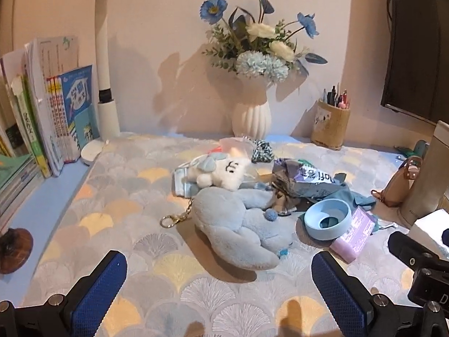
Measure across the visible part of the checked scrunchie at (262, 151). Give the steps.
Physical span ≈ 4.4 cm
Opposite edges: (262, 140), (262, 162)
Apparent span = 162 − 140 = 22 px
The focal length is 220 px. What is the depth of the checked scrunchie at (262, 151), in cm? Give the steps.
Distance = focal length × physical span / apparent span = 220 × 4.4 / 22 = 44.0 cm
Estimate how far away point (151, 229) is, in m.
0.282
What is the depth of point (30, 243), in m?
0.237
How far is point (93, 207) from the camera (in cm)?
30.7
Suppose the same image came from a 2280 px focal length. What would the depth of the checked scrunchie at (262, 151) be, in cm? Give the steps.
Distance = focal length × physical span / apparent span = 2280 × 4.4 / 22 = 456.0 cm
